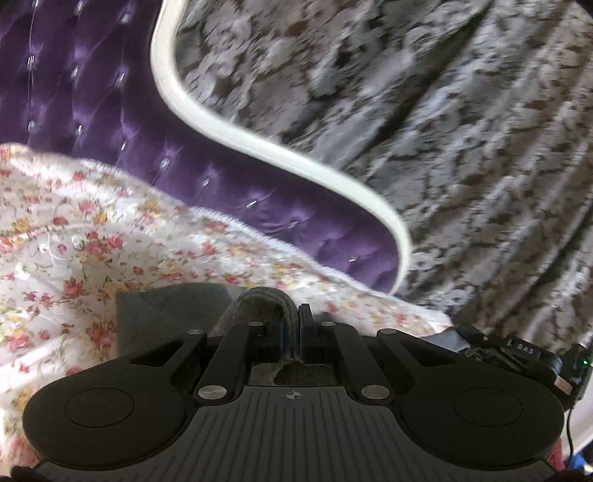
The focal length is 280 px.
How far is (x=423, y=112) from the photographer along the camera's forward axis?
1.393 ft

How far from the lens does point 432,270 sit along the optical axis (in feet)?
2.493

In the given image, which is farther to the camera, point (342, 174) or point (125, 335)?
point (342, 174)

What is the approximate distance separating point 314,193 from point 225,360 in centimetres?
49.4

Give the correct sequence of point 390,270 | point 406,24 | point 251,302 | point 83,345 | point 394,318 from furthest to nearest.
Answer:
point 390,270 → point 394,318 → point 406,24 → point 83,345 → point 251,302

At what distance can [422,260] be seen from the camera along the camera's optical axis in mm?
732

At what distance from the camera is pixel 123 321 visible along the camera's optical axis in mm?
217

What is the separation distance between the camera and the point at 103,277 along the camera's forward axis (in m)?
0.245

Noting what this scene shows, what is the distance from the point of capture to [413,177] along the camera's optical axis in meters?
0.601

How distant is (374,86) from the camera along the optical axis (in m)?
0.446

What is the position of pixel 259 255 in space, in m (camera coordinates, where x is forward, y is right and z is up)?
(0.476, -0.064, -0.025)

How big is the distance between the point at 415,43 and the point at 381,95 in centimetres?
13.6

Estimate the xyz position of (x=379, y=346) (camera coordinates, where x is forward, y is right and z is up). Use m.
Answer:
(0.084, 0.027, -0.035)

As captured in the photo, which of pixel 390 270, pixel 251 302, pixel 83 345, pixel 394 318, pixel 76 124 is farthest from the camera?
pixel 390 270

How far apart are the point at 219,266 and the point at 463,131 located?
0.589 metres

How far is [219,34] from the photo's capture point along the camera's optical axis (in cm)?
38.0

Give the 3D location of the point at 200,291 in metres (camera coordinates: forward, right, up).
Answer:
(0.313, -0.115, -0.061)

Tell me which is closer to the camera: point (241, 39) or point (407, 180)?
point (241, 39)

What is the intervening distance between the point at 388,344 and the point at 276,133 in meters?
0.506

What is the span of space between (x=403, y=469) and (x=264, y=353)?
0.069 metres

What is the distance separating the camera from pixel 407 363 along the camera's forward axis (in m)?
0.069

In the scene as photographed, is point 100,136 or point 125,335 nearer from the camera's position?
point 125,335
